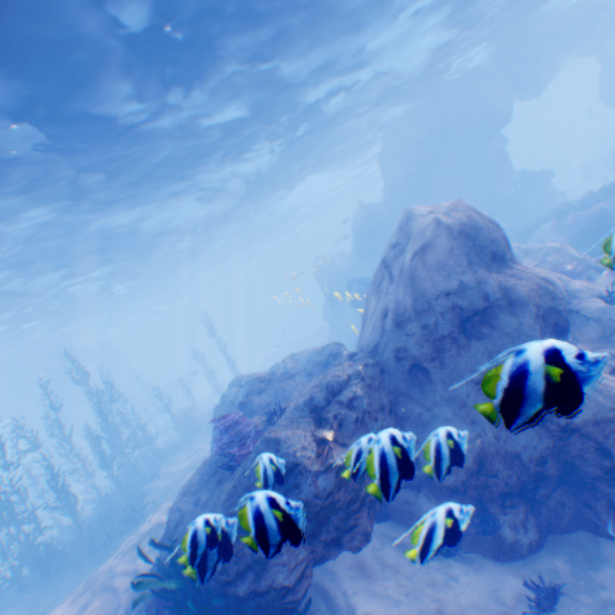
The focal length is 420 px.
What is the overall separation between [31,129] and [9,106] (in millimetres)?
1237

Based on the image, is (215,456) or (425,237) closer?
(425,237)

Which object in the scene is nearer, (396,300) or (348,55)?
(396,300)

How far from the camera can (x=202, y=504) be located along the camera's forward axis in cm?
829

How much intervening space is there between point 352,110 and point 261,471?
75.4 feet

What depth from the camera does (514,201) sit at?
30.1 m

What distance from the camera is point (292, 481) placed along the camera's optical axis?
5.83 m

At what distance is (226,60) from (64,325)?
33751 mm

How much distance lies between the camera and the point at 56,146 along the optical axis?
1271 cm

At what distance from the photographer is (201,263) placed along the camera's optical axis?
4584 cm

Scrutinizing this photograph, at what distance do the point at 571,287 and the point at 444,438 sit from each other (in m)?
8.35

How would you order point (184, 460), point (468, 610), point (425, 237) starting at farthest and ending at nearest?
point (184, 460)
point (425, 237)
point (468, 610)

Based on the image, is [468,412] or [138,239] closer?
[468,412]

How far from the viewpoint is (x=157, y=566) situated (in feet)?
26.7

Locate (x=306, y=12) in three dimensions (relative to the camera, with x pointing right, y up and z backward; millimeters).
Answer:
(-28, 9169, -12936)

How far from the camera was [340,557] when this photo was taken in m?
7.34

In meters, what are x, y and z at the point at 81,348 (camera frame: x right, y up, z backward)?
(-22.46, -4.09, -41.16)

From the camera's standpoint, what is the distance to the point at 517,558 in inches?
274

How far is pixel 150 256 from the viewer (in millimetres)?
31123

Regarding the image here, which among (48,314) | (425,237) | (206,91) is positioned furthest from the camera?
(48,314)

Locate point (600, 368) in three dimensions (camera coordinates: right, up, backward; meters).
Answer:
(1.39, -0.29, -2.00)

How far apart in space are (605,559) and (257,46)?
1522 cm

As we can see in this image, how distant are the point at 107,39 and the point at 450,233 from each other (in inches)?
362
